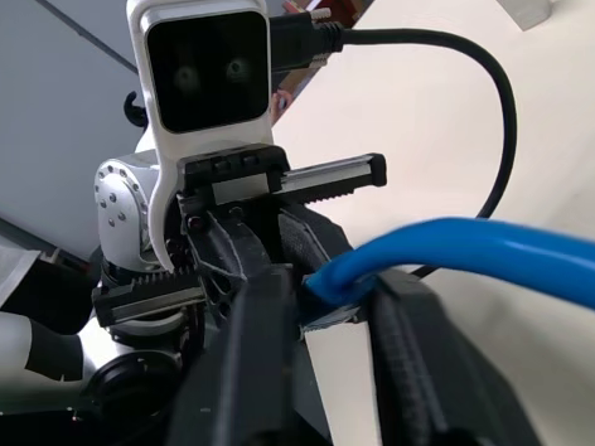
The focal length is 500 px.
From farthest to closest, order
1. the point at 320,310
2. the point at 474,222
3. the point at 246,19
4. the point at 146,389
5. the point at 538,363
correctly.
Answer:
the point at 146,389 → the point at 538,363 → the point at 246,19 → the point at 320,310 → the point at 474,222

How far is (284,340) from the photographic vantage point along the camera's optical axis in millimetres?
70

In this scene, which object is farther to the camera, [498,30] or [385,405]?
[498,30]

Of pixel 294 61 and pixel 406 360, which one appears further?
pixel 294 61

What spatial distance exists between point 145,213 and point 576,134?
0.232 meters

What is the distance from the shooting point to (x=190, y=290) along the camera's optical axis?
0.186 m

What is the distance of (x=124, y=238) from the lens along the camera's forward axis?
0.273 m

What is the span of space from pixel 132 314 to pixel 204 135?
7.2 centimetres

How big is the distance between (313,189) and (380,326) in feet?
0.356

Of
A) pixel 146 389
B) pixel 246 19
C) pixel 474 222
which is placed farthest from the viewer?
pixel 146 389

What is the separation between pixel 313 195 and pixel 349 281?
0.099m

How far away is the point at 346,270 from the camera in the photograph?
8.5 centimetres

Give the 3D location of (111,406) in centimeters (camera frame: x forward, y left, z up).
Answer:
(31.3, 12.0, -11.9)

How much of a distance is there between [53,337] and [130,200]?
0.452 ft

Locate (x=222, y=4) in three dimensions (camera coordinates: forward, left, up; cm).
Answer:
(15.5, 2.3, 6.8)

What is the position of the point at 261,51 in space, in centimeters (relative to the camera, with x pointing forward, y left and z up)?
(16.7, 1.2, 5.8)

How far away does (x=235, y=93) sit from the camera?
0.173 m

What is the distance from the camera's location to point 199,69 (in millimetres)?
163

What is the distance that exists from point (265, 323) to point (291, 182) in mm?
110

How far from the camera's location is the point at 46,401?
1.039ft

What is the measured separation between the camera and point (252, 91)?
0.175 meters

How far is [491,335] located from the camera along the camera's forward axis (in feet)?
0.790

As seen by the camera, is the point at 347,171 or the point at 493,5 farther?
the point at 493,5
